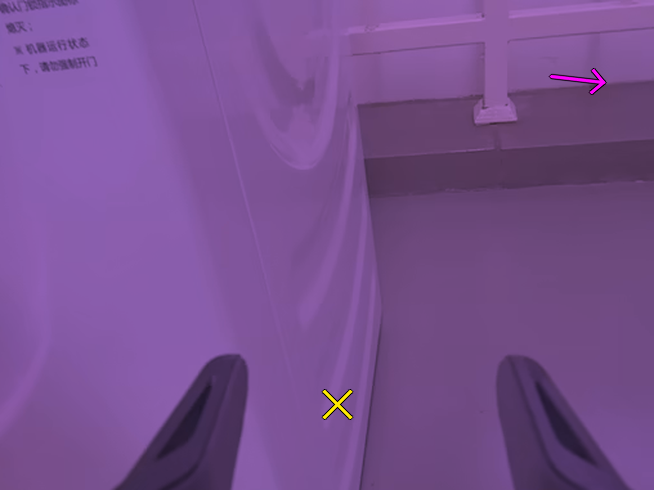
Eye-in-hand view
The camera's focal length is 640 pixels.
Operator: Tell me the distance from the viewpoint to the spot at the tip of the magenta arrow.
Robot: 46.7 inches.
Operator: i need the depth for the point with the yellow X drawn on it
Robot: 19.3 inches.
